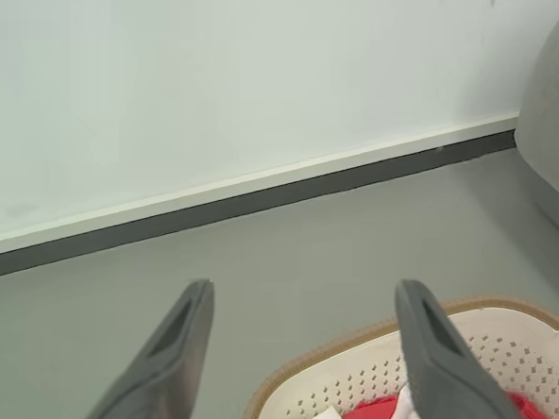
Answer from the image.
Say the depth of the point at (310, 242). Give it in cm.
69 centimeters
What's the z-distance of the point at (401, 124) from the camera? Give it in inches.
28 inches
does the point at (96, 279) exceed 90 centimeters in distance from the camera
no
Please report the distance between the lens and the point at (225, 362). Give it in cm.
54 centimeters
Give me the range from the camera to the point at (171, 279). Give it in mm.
653 millimeters
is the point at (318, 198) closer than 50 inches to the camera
yes
